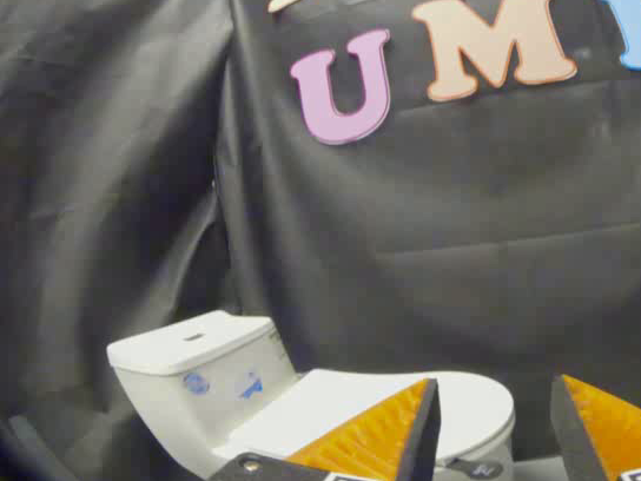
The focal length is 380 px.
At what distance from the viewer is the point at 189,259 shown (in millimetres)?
881

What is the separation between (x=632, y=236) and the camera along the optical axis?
584 mm

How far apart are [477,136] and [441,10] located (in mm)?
404

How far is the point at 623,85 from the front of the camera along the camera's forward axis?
0.556 metres

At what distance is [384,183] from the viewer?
831 millimetres

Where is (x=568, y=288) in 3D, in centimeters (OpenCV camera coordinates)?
(50.0, 12.6, 65.8)

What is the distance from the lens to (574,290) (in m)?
0.653

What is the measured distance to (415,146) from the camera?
0.792 meters

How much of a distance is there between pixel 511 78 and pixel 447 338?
68.5 cm

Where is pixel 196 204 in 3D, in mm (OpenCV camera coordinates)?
(-345, -95, 972)

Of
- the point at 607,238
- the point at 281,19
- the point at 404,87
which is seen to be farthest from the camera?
the point at 281,19

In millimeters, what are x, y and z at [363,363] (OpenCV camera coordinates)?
(81, 340, 888)

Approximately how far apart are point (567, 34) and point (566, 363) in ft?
2.923

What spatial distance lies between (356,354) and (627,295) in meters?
0.650

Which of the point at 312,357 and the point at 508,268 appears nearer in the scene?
the point at 508,268

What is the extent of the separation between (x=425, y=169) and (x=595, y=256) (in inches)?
16.82

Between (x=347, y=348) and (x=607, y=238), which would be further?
(x=347, y=348)

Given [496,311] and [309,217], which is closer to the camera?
[496,311]

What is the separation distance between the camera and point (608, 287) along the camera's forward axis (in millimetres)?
618

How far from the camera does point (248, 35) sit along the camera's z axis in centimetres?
106.6

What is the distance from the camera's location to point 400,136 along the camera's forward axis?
810 mm

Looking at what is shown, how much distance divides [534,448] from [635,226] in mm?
680

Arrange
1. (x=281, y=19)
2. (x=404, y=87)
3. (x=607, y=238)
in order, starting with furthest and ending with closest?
(x=281, y=19) > (x=404, y=87) > (x=607, y=238)
